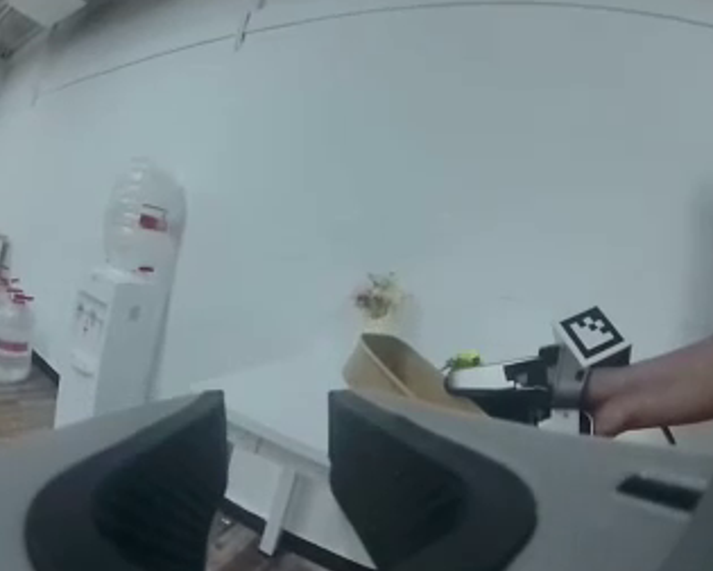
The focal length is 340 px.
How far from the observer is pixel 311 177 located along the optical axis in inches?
47.72

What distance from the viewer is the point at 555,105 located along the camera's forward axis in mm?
999

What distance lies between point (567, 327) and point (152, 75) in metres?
2.23

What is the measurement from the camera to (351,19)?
120.0cm

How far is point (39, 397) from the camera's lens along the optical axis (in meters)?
1.36

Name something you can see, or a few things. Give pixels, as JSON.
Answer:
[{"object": "container", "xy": [394, 368]}]

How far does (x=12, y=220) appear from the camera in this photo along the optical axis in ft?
6.24

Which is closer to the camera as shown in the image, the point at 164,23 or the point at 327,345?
the point at 327,345

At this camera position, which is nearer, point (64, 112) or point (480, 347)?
point (480, 347)

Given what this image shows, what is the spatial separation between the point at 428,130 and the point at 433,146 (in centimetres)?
6.3

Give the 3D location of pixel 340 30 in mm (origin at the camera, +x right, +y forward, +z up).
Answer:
(-20, 1211, 1077)

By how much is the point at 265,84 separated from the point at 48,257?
6.111ft

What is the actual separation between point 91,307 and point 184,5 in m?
1.93

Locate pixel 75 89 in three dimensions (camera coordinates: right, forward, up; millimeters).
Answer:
(-2150, 1779, 1504)

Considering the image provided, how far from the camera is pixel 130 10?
168.8cm

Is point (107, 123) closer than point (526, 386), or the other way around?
point (526, 386)

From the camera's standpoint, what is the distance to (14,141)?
2059mm

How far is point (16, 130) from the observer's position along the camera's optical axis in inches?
81.44
